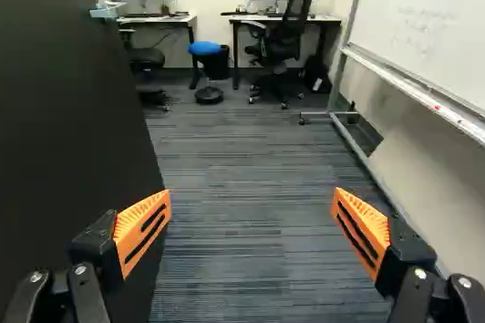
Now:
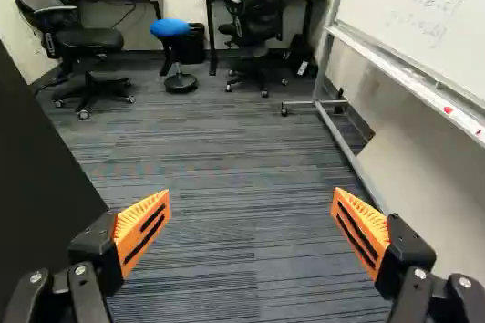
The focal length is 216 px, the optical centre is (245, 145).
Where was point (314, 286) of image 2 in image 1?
[333, 258]
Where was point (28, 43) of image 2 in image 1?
hidden
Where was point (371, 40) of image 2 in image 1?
[378, 58]
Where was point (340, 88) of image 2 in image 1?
[352, 102]
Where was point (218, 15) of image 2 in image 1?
[242, 38]
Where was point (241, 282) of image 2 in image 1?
[270, 252]
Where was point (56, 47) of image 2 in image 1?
hidden
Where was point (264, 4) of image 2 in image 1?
[286, 29]
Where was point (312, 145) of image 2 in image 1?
[327, 149]
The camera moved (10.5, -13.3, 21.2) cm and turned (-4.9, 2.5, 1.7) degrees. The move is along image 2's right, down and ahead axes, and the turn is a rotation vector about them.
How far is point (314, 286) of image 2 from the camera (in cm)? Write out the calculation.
In image 1: (333, 258)
Lens distortion: small
Without the rotation = (333, 258) rotated by (4.9, -2.5, -1.7) degrees = (322, 231)
Parallax in y = 231 - 286 = -55 px
Pixels from centre = 231 - 145 = 86 px
Depth = (focal length * move down - pixels from centre * move ahead) / parallax = (216 * (-13.3) - 86 * 21.2) / (-55) = (-2872.8 - 1823.2) / (-55) = -4696 / (-55) = 85.4 cm
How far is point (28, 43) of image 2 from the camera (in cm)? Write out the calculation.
In image 1: hidden, so can't triangulate
Estimated depth: about 212.9 cm
